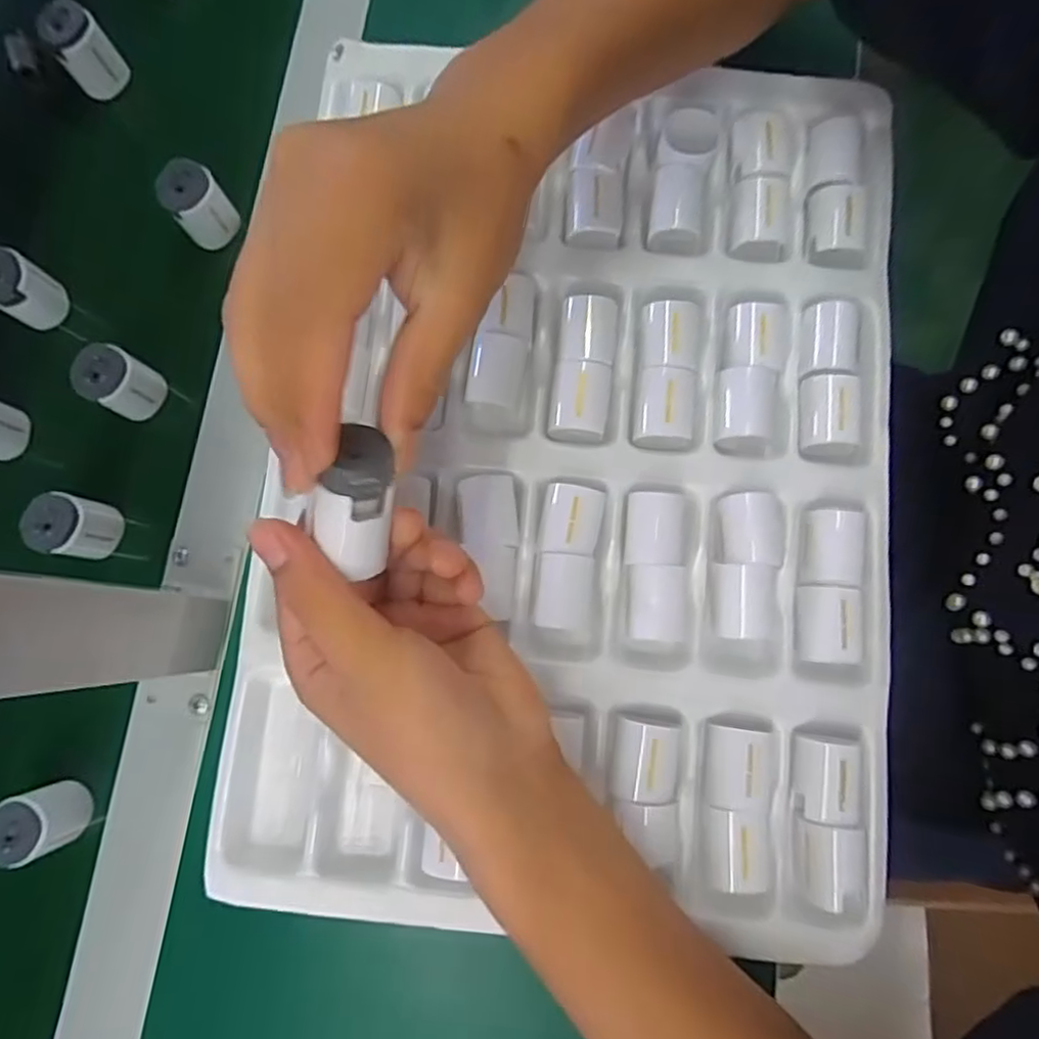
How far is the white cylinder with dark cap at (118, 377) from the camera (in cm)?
35.8
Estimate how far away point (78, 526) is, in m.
0.34
